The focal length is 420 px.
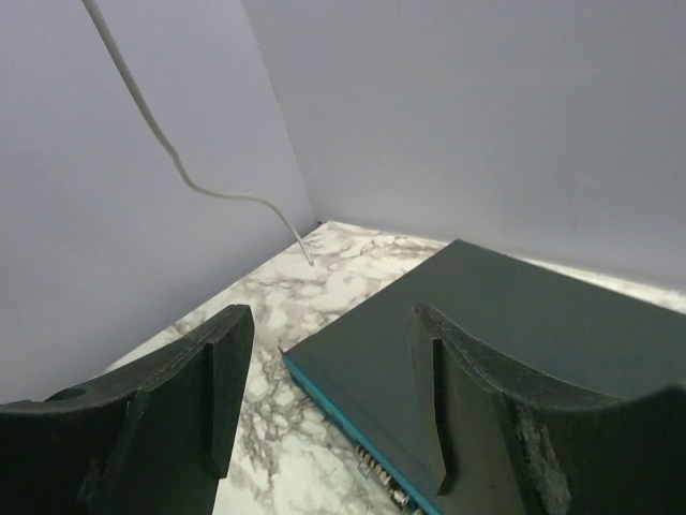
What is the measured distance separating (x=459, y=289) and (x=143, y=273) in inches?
19.46

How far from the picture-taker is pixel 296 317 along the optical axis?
60.4 centimetres

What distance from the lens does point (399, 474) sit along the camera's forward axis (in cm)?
31.9

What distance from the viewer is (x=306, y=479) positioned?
0.38 m

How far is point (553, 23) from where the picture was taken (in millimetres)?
419

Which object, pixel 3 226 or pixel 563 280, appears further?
pixel 3 226

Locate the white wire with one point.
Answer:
(187,180)

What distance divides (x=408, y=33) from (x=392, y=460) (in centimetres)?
49.3

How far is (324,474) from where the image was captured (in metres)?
0.38

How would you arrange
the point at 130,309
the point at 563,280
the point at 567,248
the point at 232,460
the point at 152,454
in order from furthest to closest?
the point at 130,309 → the point at 567,248 → the point at 563,280 → the point at 232,460 → the point at 152,454

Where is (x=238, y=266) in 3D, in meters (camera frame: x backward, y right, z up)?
(-0.796, -0.203, -0.013)

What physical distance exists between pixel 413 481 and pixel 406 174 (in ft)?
1.53

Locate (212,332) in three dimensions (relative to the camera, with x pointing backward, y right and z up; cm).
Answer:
(-11.3, -3.6, -1.9)

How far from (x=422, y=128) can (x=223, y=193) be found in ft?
1.19

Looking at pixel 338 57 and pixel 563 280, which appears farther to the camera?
pixel 338 57

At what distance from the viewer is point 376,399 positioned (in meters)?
0.39

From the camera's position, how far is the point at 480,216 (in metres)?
0.61

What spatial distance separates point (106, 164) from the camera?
610 mm
